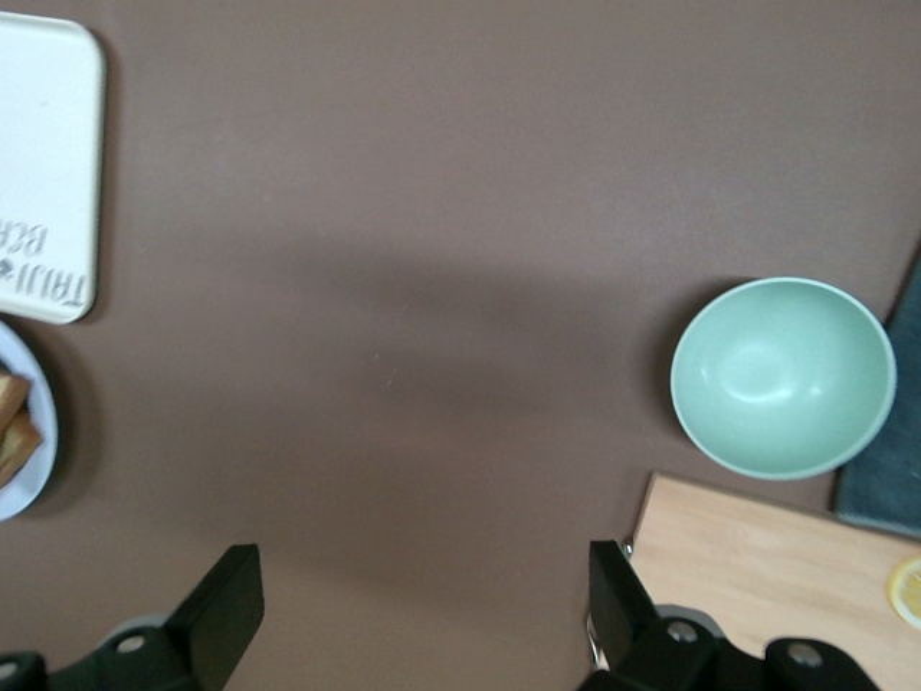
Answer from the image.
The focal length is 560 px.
Prompt: Would a 50 centimeters advance of the TCP along its approach vector fall short of the wooden cutting board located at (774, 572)? True or false?
Response: false

Prompt: Would a 10 centimeters advance of the TCP along its approach vector fall short of the mint green bowl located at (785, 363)? True or false?
Response: true

Prompt: By how much, and which way, is the wooden cutting board off to the side of the gripper in cm? Round it.
Response: 25 centimeters to the right

Prompt: how far to strafe and how far to raise or lower to aim at the mint green bowl
Give it in cm. Round it.
Response: 24 centimeters to the right, then 2 centimeters up

Prompt: Relative to the claw's center line in the wrist camera, how far up or down is the wooden cutting board in cm? Round it.
Response: 14 centimeters down

